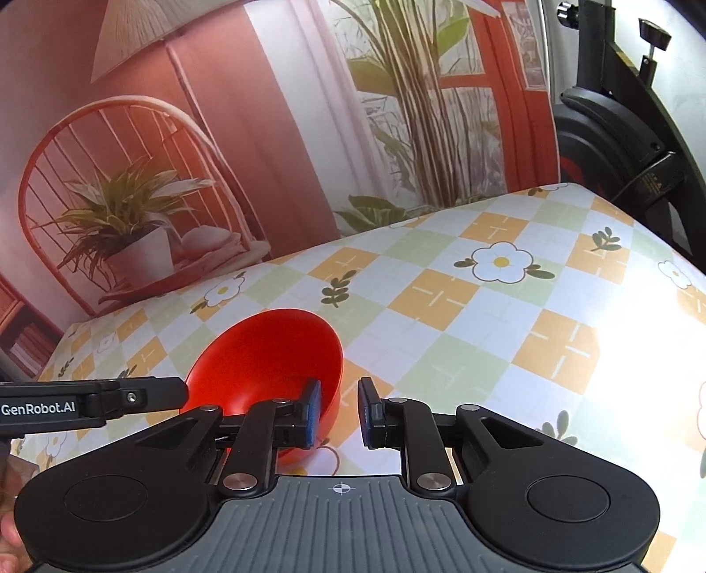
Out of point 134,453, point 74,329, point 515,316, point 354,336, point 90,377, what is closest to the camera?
point 134,453

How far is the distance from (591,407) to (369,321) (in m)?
0.181

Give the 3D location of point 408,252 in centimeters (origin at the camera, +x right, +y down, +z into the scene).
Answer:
(6.9, -5.5, 31.6)

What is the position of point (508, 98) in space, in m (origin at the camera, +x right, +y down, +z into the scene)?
(0.250, -0.306, 0.362)

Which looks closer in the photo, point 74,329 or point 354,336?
point 354,336

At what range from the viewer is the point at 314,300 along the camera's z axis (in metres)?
0.312

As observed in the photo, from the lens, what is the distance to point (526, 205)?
1.017ft

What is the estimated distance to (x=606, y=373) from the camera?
0.159 m

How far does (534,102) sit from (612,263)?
1.031 ft

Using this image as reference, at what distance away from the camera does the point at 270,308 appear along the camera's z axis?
326 millimetres

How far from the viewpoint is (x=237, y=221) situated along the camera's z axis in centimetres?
49.0

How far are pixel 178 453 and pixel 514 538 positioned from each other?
0.224ft

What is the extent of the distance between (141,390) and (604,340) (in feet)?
0.959

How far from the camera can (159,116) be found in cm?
34.5

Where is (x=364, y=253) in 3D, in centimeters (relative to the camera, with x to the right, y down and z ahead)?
(2.8, -5.7, 34.3)

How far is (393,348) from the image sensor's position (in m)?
0.240

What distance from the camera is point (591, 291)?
204mm

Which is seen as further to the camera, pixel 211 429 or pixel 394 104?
pixel 394 104

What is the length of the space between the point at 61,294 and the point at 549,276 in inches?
30.87

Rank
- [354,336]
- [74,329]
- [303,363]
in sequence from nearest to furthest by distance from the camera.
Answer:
[303,363]
[354,336]
[74,329]

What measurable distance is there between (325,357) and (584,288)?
209 millimetres

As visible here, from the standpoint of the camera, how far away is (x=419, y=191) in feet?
1.552

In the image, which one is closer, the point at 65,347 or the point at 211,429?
the point at 211,429
